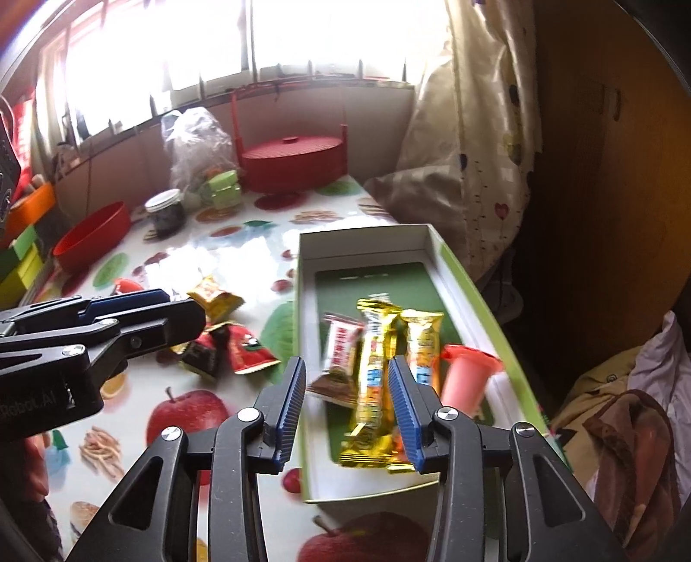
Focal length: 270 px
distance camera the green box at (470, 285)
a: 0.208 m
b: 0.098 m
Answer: a
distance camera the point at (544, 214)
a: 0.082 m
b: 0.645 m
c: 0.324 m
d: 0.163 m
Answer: b
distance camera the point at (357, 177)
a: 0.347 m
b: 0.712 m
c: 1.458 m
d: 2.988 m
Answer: b
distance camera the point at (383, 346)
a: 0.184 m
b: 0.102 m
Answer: a
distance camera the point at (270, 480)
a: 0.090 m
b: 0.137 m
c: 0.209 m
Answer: b
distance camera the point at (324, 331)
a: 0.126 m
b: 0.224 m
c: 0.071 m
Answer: b
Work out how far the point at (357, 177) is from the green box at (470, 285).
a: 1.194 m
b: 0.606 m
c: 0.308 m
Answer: b
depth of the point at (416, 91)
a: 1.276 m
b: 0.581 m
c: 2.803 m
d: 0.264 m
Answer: b
